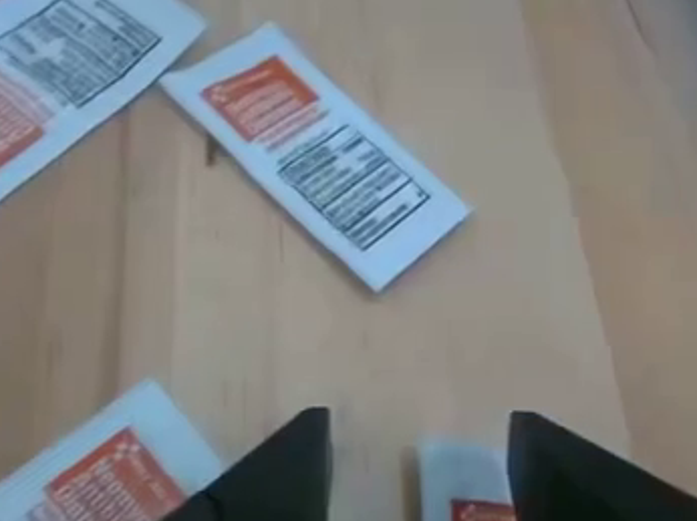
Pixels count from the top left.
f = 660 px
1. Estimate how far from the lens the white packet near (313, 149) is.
137 mm or so.
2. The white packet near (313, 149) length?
around 62 mm
